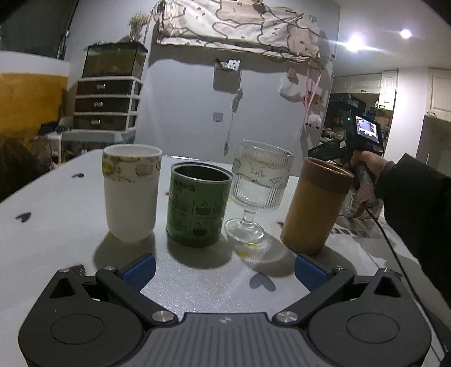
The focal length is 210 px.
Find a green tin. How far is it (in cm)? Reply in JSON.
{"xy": [197, 205], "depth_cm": 22.6}
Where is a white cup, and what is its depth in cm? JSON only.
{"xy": [130, 194], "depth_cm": 19.3}
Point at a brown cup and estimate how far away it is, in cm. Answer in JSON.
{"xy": [315, 209], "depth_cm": 24.8}
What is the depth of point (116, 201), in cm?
19.4
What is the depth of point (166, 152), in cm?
119.2
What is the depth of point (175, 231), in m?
0.245
